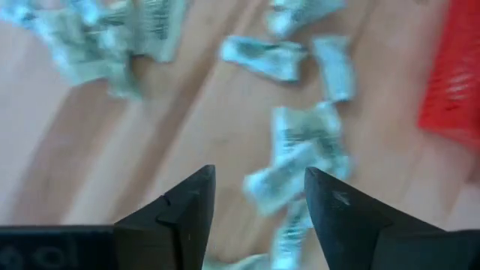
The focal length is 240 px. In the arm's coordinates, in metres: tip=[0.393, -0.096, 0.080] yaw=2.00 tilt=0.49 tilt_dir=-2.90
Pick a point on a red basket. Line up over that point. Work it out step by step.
Red basket: pixel (451, 107)
Spot straight below the gripper: (245, 176)
Gap right in the image ≈ 0.135 m
Gap up in the image ≈ 0.045 m
Image right, in the arm's axes = (cos(yaw), sin(yaw)) = (cos(2.00), sin(2.00)) = (-0.416, 0.909)
Image up, in the arm's axes = (-sin(yaw), cos(yaw)) = (-0.909, -0.416)
Move = gap right * image right + gap up * image up = 0.135 * (-0.416, 0.909) + 0.045 * (-0.909, -0.416) = (-0.097, 0.104) m
Goal = tip + move = (0.393, -0.096) + (-0.097, 0.104) = (0.296, 0.008) m
Distance to move = sqrt((-0.097)^2 + 0.104^2) = 0.142 m
Already lined up (within 0.02 m)? 0.142 >= 0.02, so no
